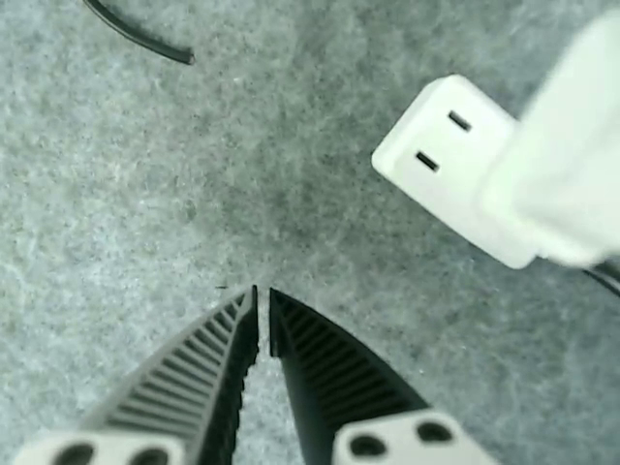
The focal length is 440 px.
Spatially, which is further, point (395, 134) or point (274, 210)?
point (274, 210)

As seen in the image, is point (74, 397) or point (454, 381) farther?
point (74, 397)

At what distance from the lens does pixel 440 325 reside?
13.8 cm

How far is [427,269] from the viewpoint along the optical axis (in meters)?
0.14

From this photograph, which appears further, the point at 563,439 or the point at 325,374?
the point at 563,439

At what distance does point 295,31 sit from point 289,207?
0.05 metres

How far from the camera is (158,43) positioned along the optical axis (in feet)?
0.44

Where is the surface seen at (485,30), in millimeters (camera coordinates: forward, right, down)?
(122, 50, -56)

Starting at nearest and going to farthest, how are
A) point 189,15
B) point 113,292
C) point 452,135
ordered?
point 452,135, point 189,15, point 113,292

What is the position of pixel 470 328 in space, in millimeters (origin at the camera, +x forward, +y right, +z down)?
(136, 51, 30)

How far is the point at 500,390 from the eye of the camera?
13.8 cm

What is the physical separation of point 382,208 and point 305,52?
0.05m

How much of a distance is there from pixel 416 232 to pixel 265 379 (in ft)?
0.23

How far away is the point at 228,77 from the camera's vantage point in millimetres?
135

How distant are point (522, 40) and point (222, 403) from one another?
0.12 m

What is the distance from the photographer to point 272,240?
0.464ft

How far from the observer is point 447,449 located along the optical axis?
6.6cm

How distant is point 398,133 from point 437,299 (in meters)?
0.06

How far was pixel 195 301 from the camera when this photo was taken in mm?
149

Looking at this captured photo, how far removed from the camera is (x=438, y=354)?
0.14 meters

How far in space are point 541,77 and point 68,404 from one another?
19.3 cm

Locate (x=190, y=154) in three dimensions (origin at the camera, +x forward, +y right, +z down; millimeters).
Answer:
(141, -38, -25)

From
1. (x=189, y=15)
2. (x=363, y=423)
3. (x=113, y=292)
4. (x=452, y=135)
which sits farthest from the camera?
(x=113, y=292)
